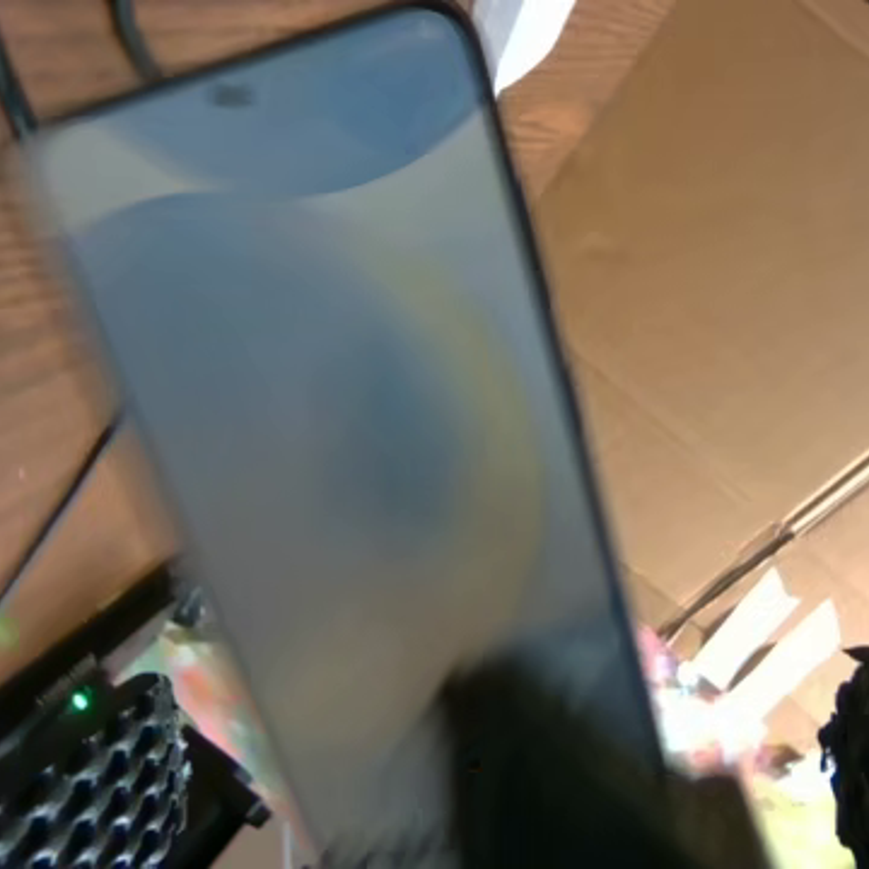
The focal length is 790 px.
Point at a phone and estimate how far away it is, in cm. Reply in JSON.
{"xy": [281, 206], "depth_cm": 12.0}
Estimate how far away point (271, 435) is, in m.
0.13
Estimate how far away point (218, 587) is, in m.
0.14
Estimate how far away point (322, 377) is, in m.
0.13
